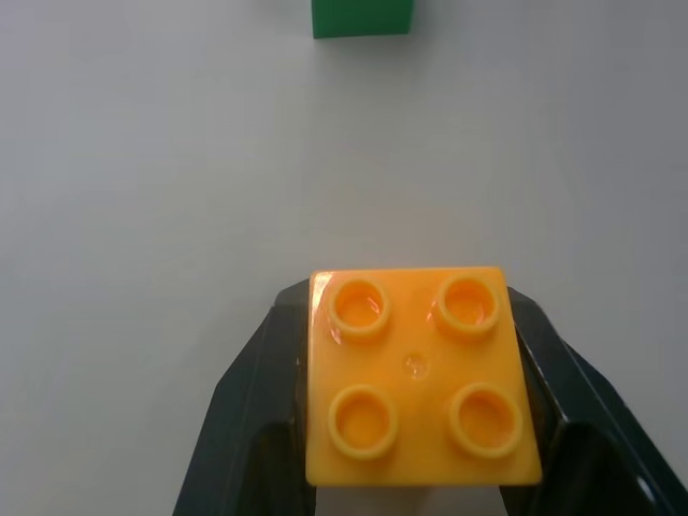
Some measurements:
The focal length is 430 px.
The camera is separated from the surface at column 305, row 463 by 6 centimeters.
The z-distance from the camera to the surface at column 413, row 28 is 13 centimeters.
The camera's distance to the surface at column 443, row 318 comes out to 7 centimeters.
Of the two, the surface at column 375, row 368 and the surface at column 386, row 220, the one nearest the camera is the surface at column 375, row 368.
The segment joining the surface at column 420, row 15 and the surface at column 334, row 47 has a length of 3 centimeters.
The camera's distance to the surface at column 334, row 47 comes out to 13 centimeters.
